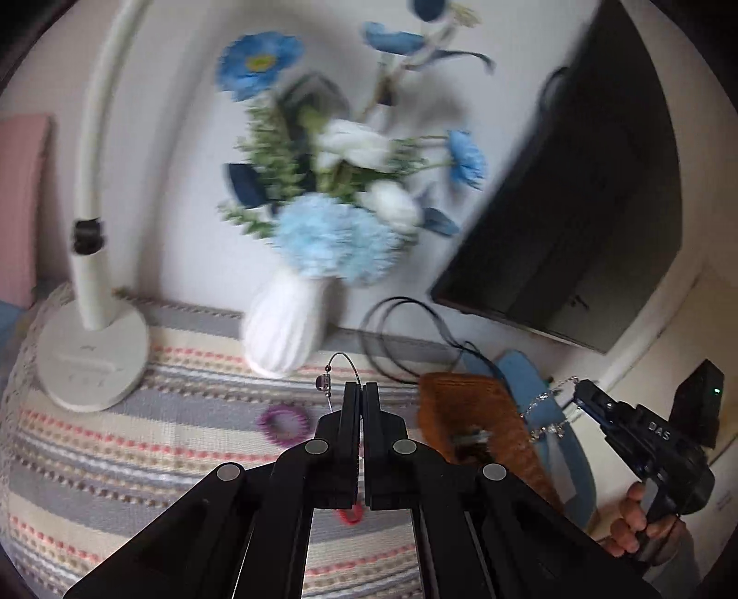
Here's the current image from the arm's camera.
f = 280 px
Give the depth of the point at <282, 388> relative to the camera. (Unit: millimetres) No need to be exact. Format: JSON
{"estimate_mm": 322}
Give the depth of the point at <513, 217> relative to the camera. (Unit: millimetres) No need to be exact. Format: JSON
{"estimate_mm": 262}
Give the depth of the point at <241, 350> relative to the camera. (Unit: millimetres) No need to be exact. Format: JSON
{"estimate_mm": 332}
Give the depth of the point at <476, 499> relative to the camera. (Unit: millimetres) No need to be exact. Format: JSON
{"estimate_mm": 60}
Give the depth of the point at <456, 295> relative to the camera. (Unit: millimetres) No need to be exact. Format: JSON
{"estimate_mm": 313}
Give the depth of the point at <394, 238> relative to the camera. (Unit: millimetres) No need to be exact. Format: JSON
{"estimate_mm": 227}
